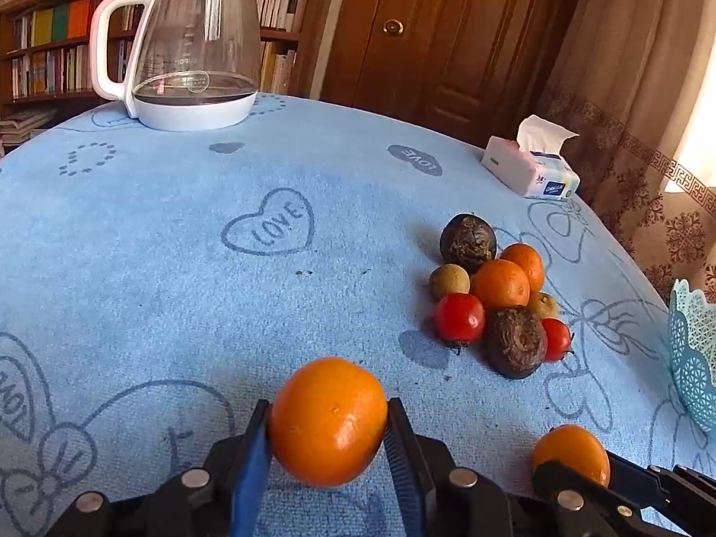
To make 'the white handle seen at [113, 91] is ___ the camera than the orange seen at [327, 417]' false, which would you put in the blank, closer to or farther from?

closer to

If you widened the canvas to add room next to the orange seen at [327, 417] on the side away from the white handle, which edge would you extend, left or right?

right

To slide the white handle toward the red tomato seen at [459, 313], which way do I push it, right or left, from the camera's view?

right

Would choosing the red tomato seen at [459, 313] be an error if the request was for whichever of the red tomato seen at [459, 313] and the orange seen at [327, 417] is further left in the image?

yes

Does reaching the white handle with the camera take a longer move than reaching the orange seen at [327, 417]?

yes

